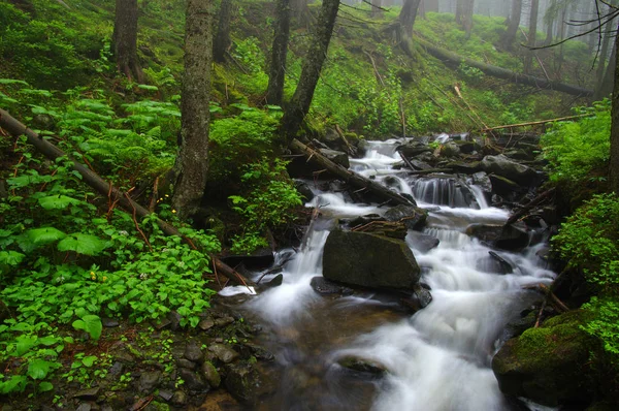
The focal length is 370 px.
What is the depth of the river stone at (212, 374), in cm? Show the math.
Edge pixels: (203, 361), (218, 386)
Actual span ≈ 29.1 cm
Apparent span = √((218 - 203)² + (386 - 361)²) = 29 px
Distance = focal length · actual span / apparent span = 370 · 29.1 / 29 = 371.3 cm
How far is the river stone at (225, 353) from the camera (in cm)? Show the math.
Edge pixels: (211, 344), (233, 360)
Actual span ≈ 29.7 cm
Apparent span = √((233 - 211)² + (360 - 344)²) = 27 px
Distance = focal length · actual span / apparent span = 370 · 29.7 / 27 = 407.0 cm
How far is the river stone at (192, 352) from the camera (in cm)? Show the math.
Edge pixels: (194, 342), (194, 362)
Actual span ≈ 20.4 cm
Apparent span = 362 - 342 = 20 px
Distance = focal length · actual span / apparent span = 370 · 20.4 / 20 = 377.4 cm
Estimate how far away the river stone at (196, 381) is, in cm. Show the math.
Edge pixels: (179, 368), (209, 389)
Actual span ≈ 35.1 cm
Apparent span = √((209 - 179)² + (389 - 368)²) = 37 px
Distance = focal length · actual span / apparent span = 370 · 35.1 / 37 = 351.0 cm
